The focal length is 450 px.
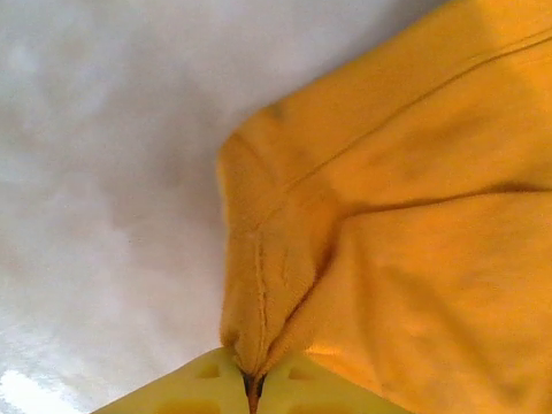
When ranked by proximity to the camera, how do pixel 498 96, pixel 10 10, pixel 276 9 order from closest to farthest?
pixel 10 10, pixel 276 9, pixel 498 96

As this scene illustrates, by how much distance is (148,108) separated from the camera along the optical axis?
0.368 ft

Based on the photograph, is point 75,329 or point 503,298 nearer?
point 75,329

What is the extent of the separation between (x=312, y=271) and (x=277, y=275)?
0.43 inches

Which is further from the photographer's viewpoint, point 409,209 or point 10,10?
point 409,209

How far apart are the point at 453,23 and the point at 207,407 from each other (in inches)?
4.72

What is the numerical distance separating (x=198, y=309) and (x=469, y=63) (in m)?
0.106

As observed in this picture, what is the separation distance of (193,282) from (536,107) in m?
0.117

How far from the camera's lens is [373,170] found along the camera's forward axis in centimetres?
13.1

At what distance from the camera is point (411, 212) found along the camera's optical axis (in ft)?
0.451

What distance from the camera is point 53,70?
0.338 ft

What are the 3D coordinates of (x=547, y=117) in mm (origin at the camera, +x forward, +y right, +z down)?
(146, 85, -28)

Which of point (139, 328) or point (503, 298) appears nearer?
point (139, 328)

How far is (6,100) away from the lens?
0.101m

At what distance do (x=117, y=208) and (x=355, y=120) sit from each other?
6.8 centimetres

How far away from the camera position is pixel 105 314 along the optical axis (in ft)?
0.389

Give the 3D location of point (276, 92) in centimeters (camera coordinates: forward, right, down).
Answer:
(12.3, 0.0, -3.1)

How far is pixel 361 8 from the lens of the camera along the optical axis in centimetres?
12.6

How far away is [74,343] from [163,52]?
80 mm

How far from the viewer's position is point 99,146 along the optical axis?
0.110 meters

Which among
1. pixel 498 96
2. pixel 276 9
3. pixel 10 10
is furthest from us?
pixel 498 96

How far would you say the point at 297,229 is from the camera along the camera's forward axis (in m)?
0.124

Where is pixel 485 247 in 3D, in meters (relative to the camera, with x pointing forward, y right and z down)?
(0.147, 0.066, 0.013)
